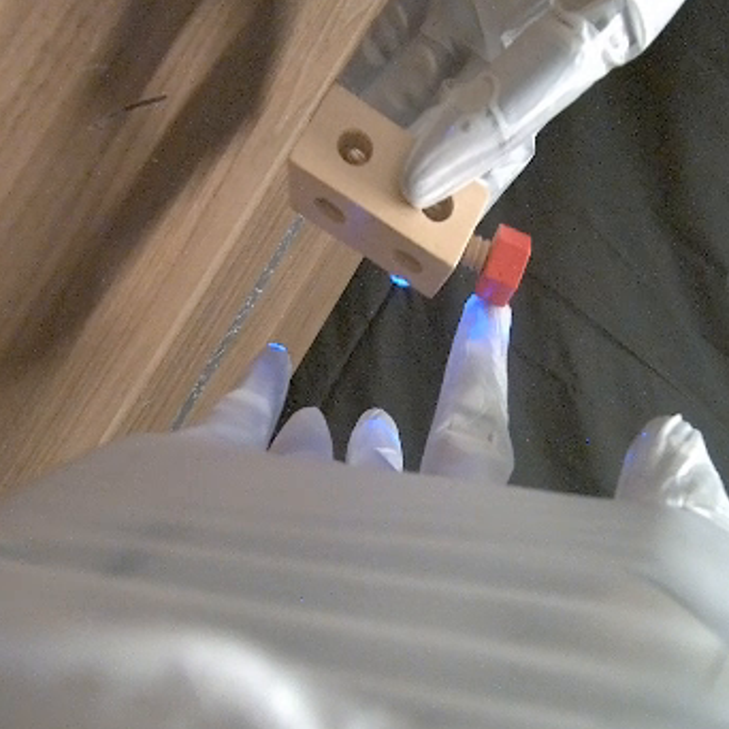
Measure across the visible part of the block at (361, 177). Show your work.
Physical size ≈ 5.4 cm
Edges: (300, 137), (465, 247)
Size in the image = √((465 - 300)² + (247 - 137)²) = 198 px
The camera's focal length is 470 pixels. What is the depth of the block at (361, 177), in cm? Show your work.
Depth = focal length · physical size / size in the image = 470 · 5.4 / 198 = 12.8 cm
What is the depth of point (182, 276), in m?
0.271
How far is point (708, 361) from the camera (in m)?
0.674
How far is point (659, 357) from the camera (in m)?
0.668
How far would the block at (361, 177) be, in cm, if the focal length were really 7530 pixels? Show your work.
Depth = focal length · physical size / size in the image = 7530 · 5.4 / 198 = 205.4 cm
